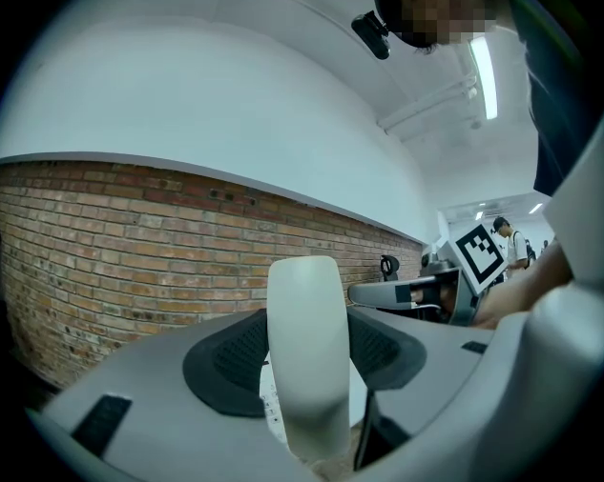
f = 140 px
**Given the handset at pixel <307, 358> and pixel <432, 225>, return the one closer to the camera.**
the handset at pixel <307, 358>

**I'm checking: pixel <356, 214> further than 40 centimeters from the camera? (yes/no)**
yes

